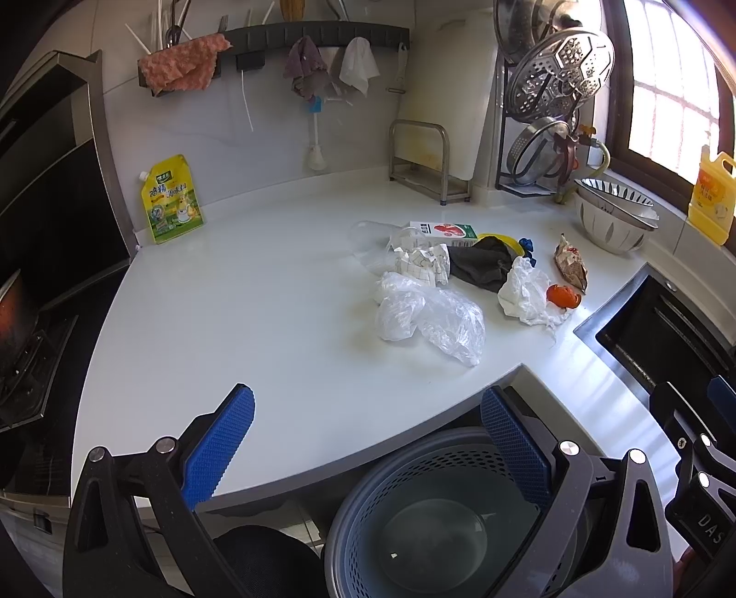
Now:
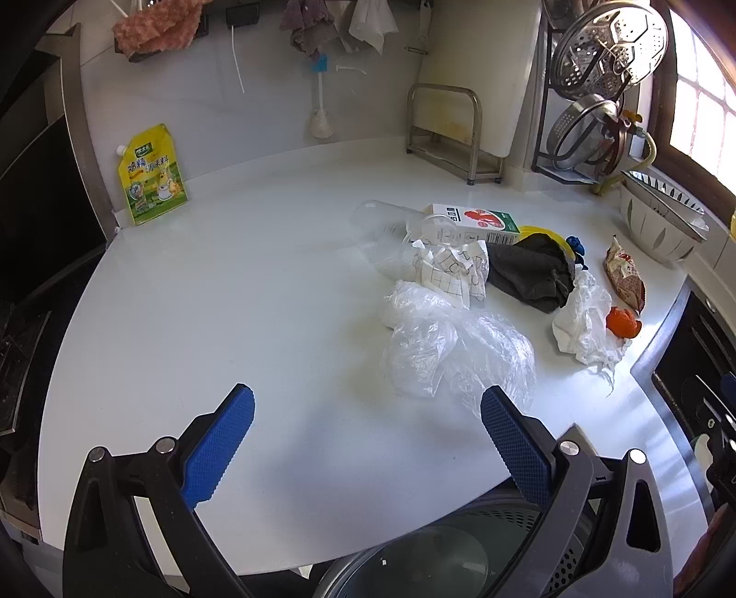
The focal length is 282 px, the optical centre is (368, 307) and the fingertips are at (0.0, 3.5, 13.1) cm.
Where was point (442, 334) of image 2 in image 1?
[414, 299]
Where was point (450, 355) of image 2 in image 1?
[420, 314]
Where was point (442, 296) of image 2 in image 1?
[415, 280]
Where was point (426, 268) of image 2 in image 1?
[403, 263]
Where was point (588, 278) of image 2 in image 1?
[520, 261]
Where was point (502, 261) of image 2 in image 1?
[460, 258]
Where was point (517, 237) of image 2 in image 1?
[475, 241]
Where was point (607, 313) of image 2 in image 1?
[546, 288]
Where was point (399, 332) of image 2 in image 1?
[386, 299]
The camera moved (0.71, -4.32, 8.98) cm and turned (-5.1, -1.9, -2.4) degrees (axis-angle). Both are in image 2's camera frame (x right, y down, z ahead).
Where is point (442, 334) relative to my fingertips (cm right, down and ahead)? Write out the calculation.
In image 1: (414, 299)
Lens distortion: small
With the camera's turn undone = (414, 299) rotated by (5.1, 1.9, 2.4) degrees = (425, 276)
Disparity in y = 276 - 334 = -58 px
Pixels from centre = 276 - 307 = -31 px
Depth = (focal length * move down - pixels from centre * move ahead) / disparity = (282 * (-4.32) - (-31) * 8.98) / (-58) = (-1218.24 - (-278.38)) / (-58) = -939.86 / (-58) = 16.2 cm
Right of the camera ~ 4.4 cm
Down from the camera ~ 1.6 cm
Offset = (right, down, depth) - fingertips = (4.4, 1.6, 16.2) - (0.0, 3.5, 13.1) = (4.4, -1.9, 3.1) cm
Would the fingertips close on that exact spot? no
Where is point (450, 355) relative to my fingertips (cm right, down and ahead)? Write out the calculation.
In image 1: (420, 314)
Lens distortion: small
With the camera's turn undone = (420, 314) rotated by (5.1, 1.9, 2.4) degrees = (430, 291)
Disparity in y = 291 - 355 = -64 px
Pixels from centre = 291 - 307 = -16 px
Depth = (focal length * move down - pixels from centre * move ahead) / disparity = (282 * (-4.32) - (-16) * 8.98) / (-64) = (-1218.24 - (-143.68)) / (-64) = -1074.56 / (-64) = 16.8 cm
Right of the camera ~ 5.1 cm
Down from the camera ~ 3.0 cm
Offset = (right, down, depth) - fingertips = (5.1, 3.0, 16.8) - (0.0, 3.5, 13.1) = (5.1, -0.5, 3.7) cm
Would the fingertips close on that exact spot? no
